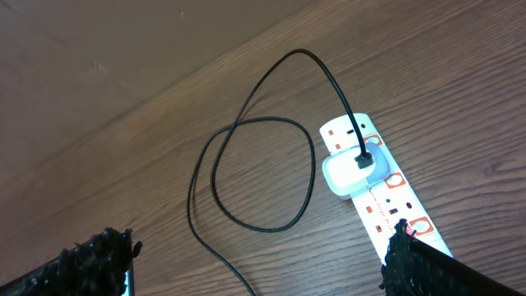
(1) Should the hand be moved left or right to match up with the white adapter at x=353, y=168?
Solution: right
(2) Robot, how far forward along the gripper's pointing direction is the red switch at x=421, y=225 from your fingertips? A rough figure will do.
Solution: approximately 15cm
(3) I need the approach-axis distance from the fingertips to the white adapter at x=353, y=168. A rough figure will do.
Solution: approximately 19cm
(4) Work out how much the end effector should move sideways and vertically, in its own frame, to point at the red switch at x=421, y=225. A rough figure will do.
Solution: 17cm right / 12cm down
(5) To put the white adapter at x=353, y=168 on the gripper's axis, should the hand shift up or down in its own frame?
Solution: down
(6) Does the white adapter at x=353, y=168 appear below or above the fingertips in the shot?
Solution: above
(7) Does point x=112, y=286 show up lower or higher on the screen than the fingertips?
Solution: lower
